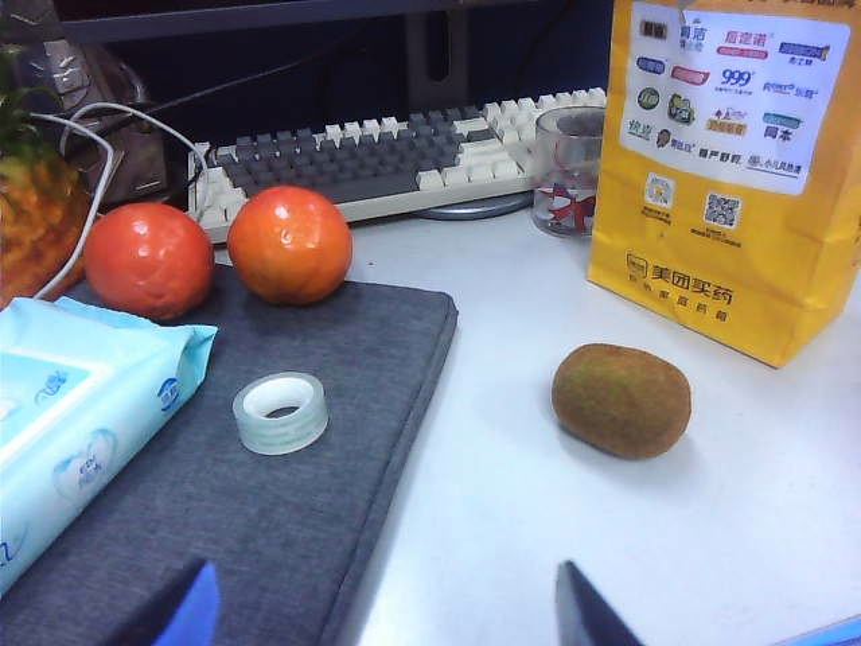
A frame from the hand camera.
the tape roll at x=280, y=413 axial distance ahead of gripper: 20.3 centimeters
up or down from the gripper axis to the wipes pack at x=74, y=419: down
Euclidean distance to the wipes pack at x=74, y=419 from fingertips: 24.6 centimeters
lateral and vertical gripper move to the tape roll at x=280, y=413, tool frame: left by 8.1 centimeters; down by 12.5 centimeters
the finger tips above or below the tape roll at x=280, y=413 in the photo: below
